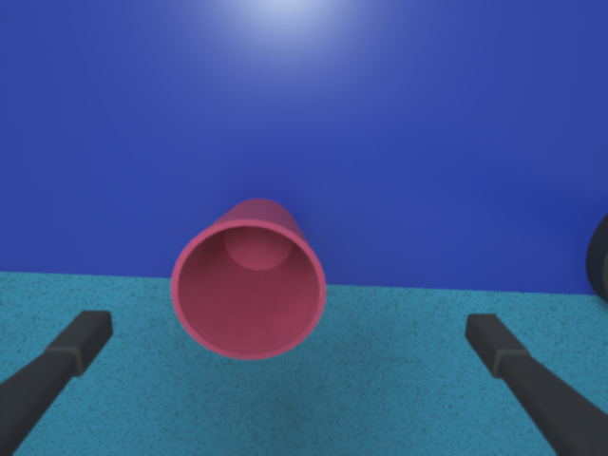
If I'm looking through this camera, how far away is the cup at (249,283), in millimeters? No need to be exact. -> 267 mm
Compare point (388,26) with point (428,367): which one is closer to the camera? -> point (388,26)
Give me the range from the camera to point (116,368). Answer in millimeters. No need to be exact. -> 305 mm
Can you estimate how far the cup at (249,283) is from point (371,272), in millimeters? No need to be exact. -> 82 mm
